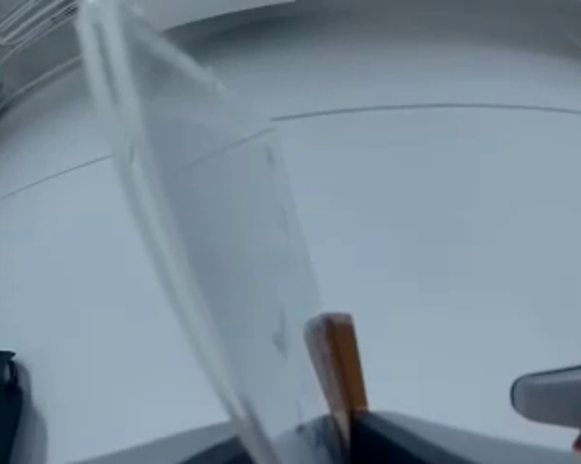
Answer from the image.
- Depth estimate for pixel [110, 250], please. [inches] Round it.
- 46 inches
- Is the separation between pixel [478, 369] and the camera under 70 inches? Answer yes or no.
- yes
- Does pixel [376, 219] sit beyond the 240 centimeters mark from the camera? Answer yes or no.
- no
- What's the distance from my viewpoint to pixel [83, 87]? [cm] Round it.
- 175 centimeters
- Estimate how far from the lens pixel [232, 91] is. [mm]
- 1433 millimeters
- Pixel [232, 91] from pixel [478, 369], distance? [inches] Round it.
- 63 inches
